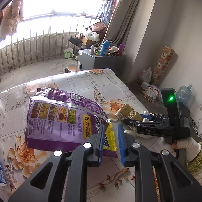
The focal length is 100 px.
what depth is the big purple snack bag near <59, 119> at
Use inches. 5.7 in
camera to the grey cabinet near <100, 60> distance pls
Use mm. 964 mm
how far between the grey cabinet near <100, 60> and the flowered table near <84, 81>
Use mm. 670 mm
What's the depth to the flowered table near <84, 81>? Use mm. 393 mm
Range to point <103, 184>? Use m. 0.140 m
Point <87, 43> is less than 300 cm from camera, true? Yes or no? Yes
